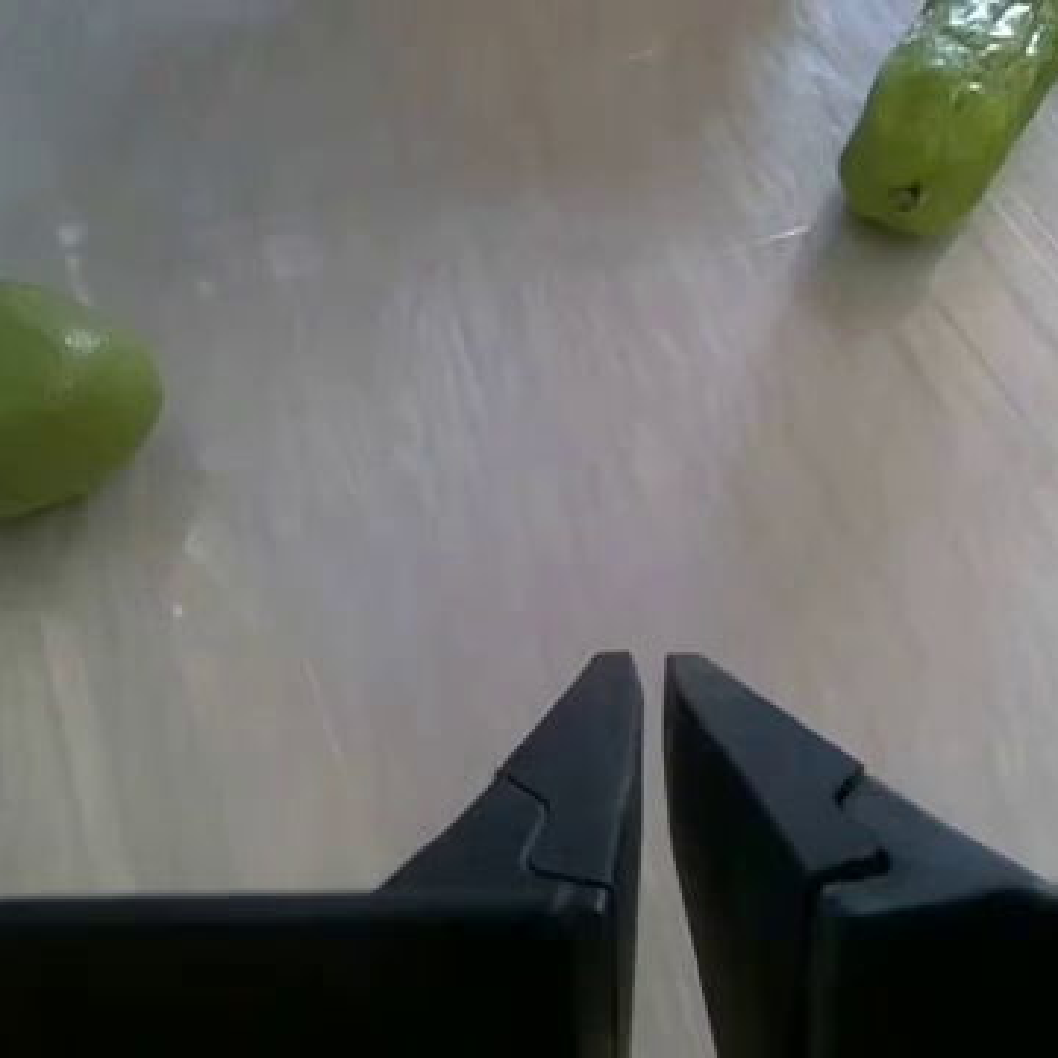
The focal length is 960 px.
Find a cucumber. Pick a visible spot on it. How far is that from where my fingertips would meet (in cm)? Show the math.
Where the fingertips would meet: at (666, 694), depth ≈ 10.9 cm
Cucumber: at (974, 63), depth ≈ 24.4 cm
Forward = object depth − fingertip depth = 24.4 − 10.9 = 13.5 cm
Right of the fingertips ≈ 9.2 cm
Down from the fingertips ≈ -13.9 cm
Total distance = √(forward² + right² + down²) = √(13.5² + 9.2² + (-13.9)²) = 21.4 cm
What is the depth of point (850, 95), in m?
0.30
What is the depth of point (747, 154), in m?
0.28
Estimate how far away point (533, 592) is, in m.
0.20
